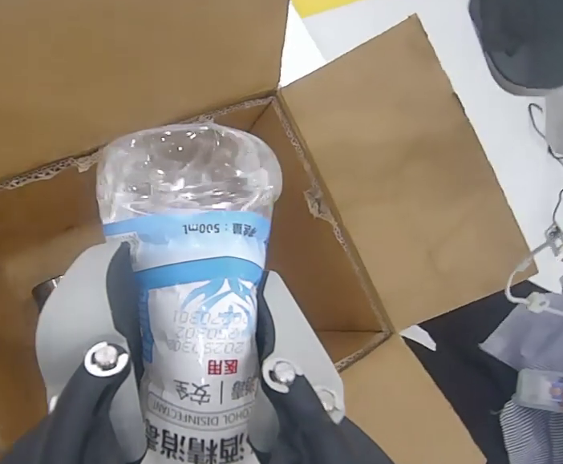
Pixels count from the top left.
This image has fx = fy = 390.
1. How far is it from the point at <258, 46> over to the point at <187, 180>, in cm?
21.8 centimetres
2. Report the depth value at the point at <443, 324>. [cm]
80.4 centimetres
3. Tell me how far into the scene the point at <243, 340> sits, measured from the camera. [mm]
113 millimetres
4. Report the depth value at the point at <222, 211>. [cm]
11.8 centimetres
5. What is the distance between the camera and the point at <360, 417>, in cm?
28.9 centimetres
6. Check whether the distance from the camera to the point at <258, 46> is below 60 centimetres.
yes
